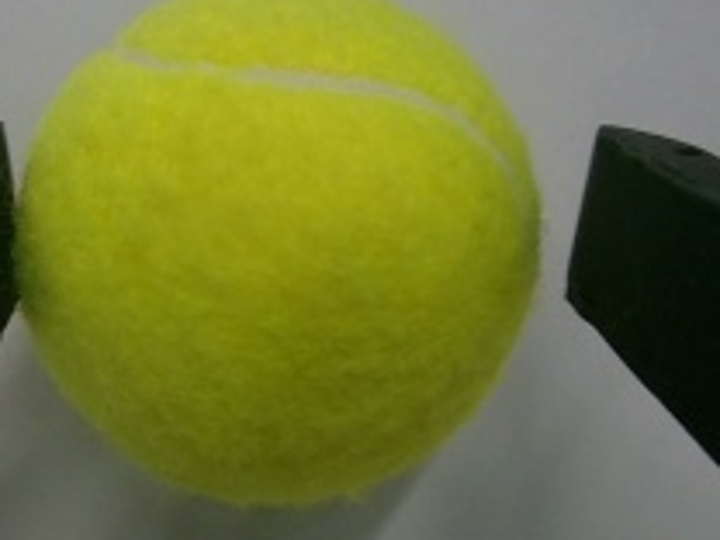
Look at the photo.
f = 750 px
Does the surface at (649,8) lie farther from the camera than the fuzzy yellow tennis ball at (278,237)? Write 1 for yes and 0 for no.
1

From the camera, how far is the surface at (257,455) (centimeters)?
7.7cm

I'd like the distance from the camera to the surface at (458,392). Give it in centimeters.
7.6cm

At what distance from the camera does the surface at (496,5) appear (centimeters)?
16.3cm

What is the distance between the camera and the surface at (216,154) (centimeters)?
6.9cm

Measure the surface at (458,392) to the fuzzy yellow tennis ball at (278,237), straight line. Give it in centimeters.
2.4cm

